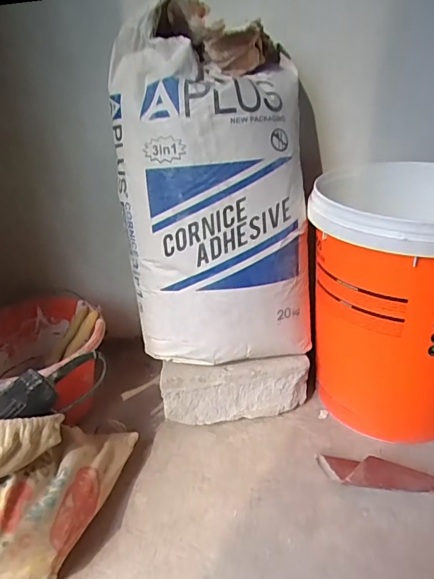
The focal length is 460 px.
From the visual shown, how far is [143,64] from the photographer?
636mm

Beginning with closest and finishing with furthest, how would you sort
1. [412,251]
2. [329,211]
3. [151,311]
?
[412,251] → [329,211] → [151,311]

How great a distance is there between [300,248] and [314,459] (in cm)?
32.4

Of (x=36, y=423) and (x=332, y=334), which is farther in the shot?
(x=332, y=334)

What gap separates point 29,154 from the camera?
30.39 inches

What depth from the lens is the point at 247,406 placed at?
773mm

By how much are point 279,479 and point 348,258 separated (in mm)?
344

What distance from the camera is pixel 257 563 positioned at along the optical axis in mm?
581

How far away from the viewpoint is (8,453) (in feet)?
1.785

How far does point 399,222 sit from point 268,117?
226 millimetres

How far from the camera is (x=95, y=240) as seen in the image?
2.908 feet

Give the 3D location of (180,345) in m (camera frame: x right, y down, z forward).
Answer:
(-0.056, 0.087, 0.720)

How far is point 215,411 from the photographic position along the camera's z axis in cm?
76.4

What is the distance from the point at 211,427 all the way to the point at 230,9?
0.708 meters

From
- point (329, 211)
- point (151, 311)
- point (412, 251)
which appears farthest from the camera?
point (151, 311)

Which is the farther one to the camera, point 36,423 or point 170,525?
point 170,525

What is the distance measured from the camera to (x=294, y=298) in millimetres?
706

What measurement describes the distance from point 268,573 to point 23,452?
1.090 feet

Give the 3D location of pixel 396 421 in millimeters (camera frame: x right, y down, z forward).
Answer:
(279, 204, 718)

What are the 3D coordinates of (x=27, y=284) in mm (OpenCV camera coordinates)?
(-352, -9, 860)

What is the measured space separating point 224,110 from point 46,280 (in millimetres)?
475

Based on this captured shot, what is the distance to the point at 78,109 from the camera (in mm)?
774

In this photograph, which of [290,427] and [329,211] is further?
[290,427]
